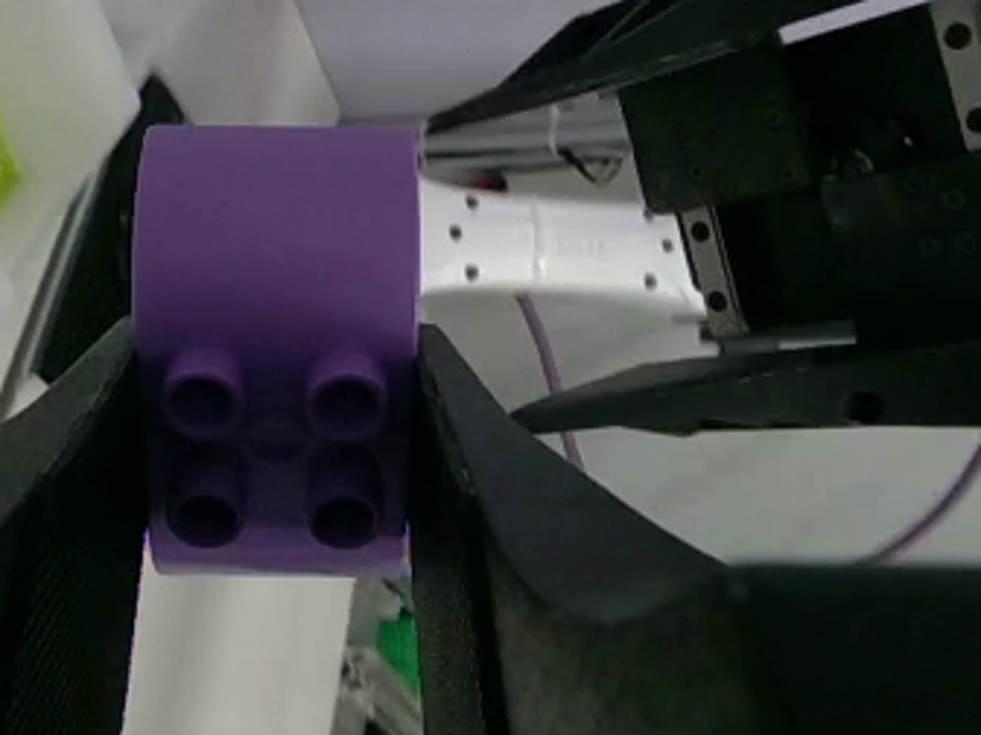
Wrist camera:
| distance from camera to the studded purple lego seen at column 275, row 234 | 12.0 cm |
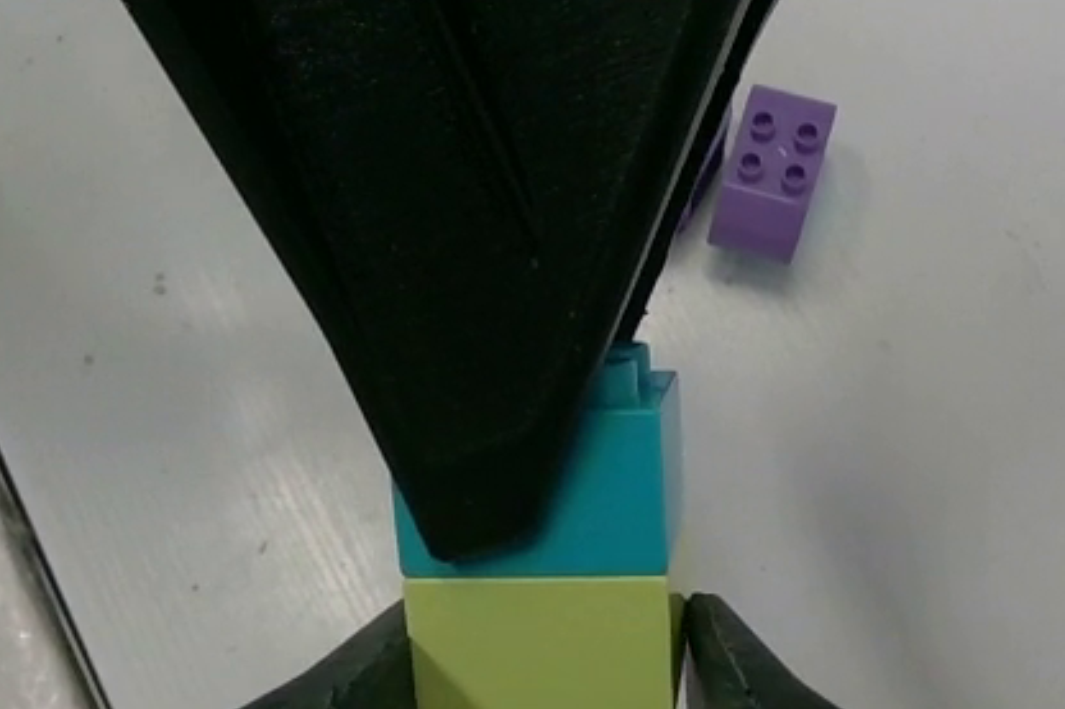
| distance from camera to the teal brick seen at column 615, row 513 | 11.6 cm |
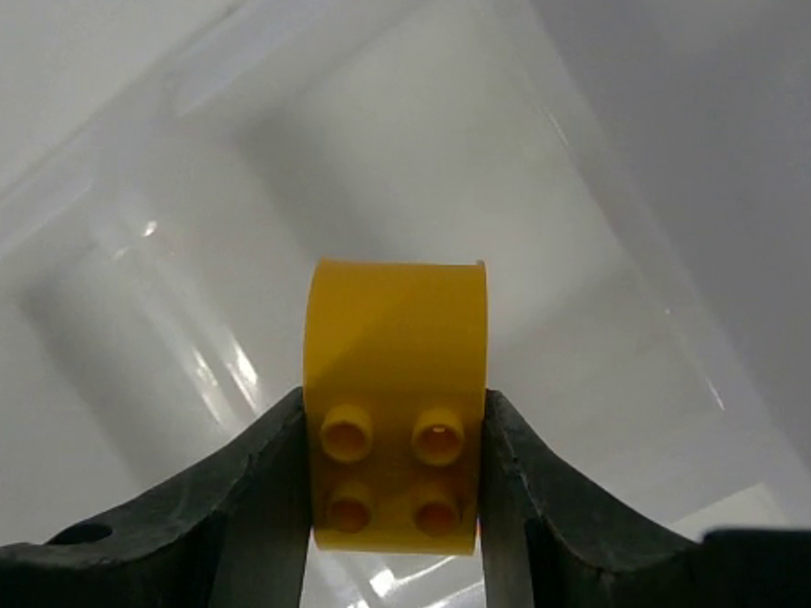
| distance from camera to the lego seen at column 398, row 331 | 12.9 cm |
